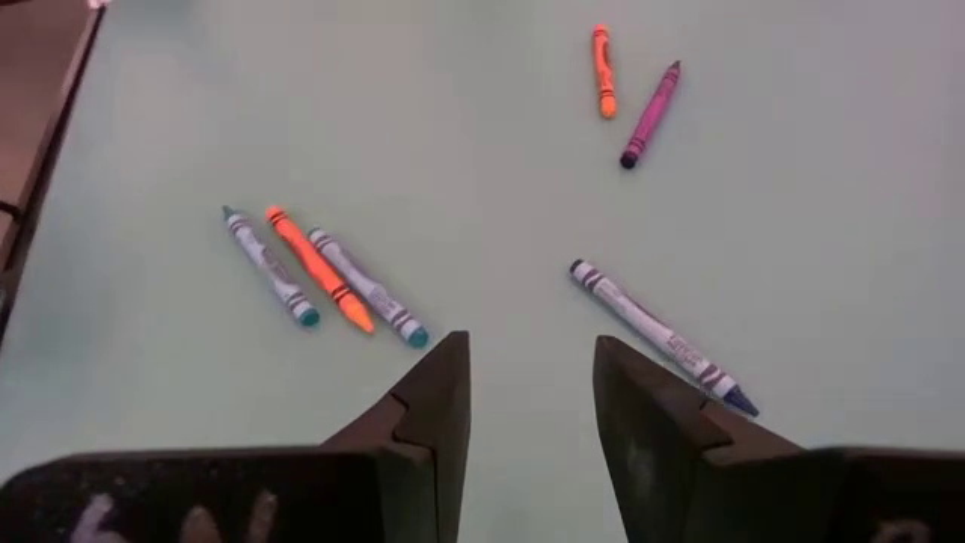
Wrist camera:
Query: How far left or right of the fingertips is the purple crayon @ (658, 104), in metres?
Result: right: 0.082
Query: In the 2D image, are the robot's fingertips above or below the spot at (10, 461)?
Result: above
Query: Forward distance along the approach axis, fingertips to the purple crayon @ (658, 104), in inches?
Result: 7.4
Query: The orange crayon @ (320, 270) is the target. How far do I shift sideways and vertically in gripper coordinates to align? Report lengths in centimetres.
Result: left: 8.8 and down: 2.1
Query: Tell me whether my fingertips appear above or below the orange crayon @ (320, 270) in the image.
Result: below
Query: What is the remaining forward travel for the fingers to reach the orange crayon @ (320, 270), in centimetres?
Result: 11.3
